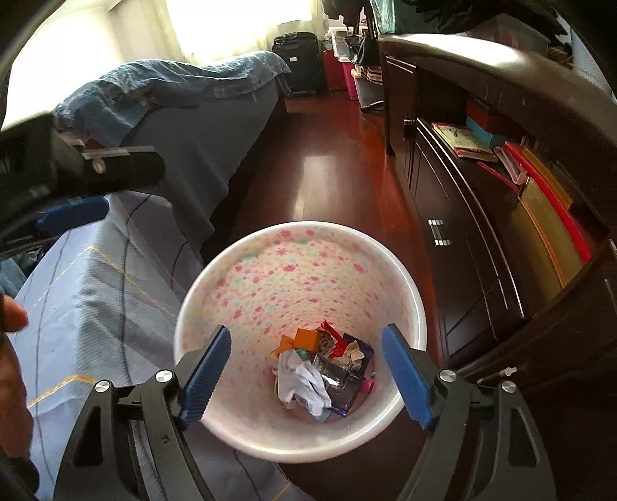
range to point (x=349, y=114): 1462 mm
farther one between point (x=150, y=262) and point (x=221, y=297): Point (x=150, y=262)
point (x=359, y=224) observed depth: 806 mm
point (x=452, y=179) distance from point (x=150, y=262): 564 mm
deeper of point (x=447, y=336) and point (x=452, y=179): Point (x=447, y=336)
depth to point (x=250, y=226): 894 mm
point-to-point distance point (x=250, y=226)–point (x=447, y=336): 763 mm
